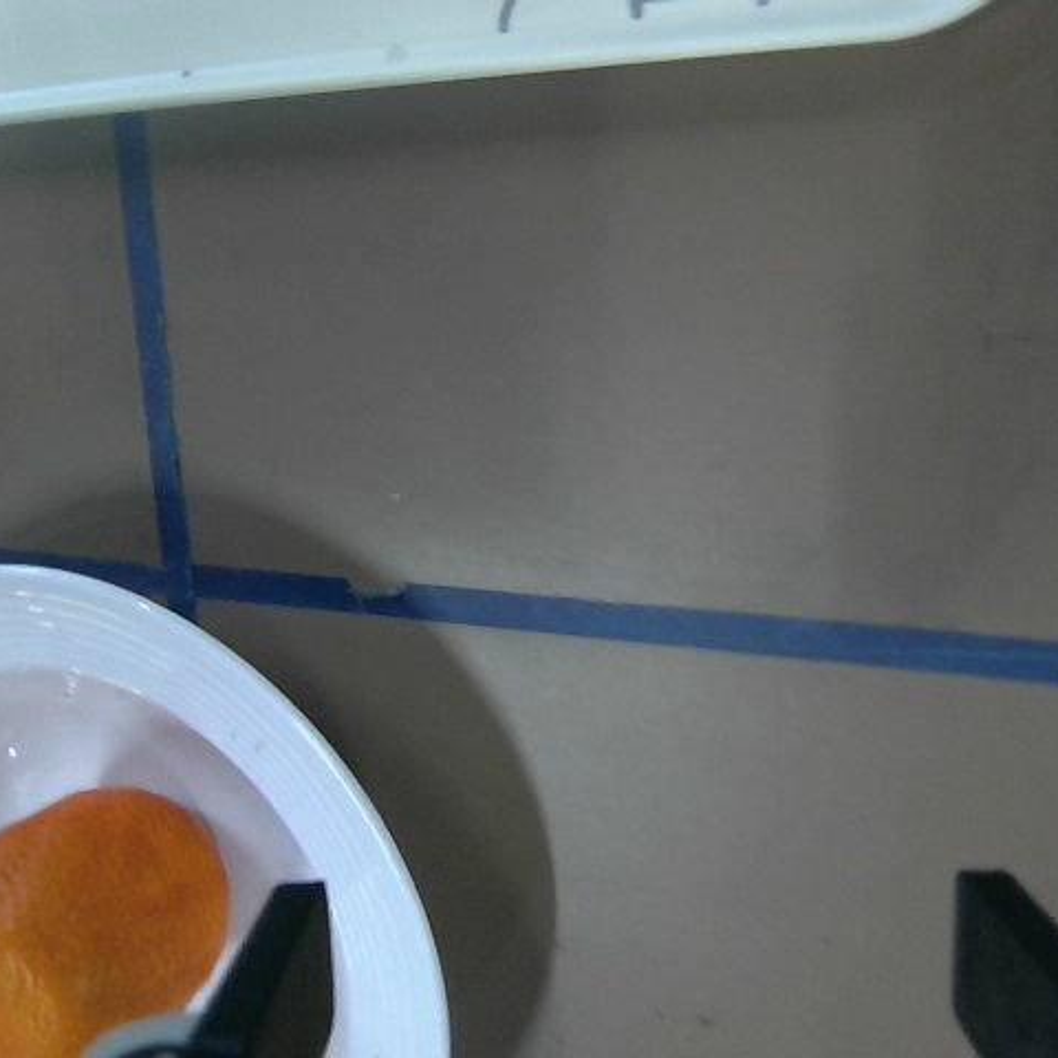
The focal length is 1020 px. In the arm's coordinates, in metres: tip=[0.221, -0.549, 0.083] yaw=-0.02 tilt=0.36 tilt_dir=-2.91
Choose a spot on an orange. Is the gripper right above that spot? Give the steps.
Orange: at (78, 926)
Spot straight below the gripper: (743, 706)
Offset right in the picture ≈ -0.155 m
Offset up in the picture ≈ -0.055 m
Picture right, in the arm's axes = (cos(yaw), sin(yaw)) = (cos(-0.02), sin(-0.02)) = (1.000, -0.020)
Picture up, in the arm's axes = (-sin(yaw), cos(yaw)) = (0.020, 1.000)
Move = offset right × picture right + offset up × picture up = -0.155 × (1.000, -0.020) + (-0.055) × (0.020, 1.000) = (-0.156, -0.052) m
New position = tip + move = (0.221, -0.549) + (-0.156, -0.052) = (0.065, -0.601) m
Distance to move = √((-0.156)² + (-0.052)²) = 0.164 m
Lined up (within 0.02 m)? 0.164 ≥ 0.02, so no
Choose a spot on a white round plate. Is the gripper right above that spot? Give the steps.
White round plate: at (14, 688)
Spot straight below the gripper: (743, 706)
Offset right in the picture ≈ -0.199 m
Offset up in the picture ≈ -0.007 m
Picture right, in the arm's axes = (cos(yaw), sin(yaw)) = (cos(-0.02), sin(-0.02)) = (1.000, -0.020)
Picture up, in the arm's axes = (-sin(yaw), cos(yaw)) = (0.020, 1.000)
Move = offset right × picture right + offset up × picture up = -0.199 × (1.000, -0.020) + (-0.007) × (0.020, 1.000) = (-0.199, -0.003) m
New position = tip + move = (0.221, -0.549) + (-0.199, -0.003) = (0.022, -0.552) m
Distance to move = √((-0.199)² + (-0.003)²) = 0.199 m
Lined up (within 0.02 m)? 0.199 ≥ 0.02, so no
